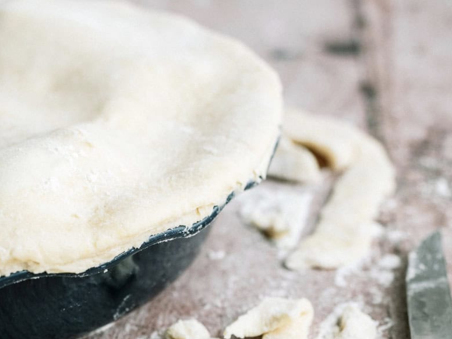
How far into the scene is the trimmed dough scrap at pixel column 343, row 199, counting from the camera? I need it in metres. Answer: 0.503 metres
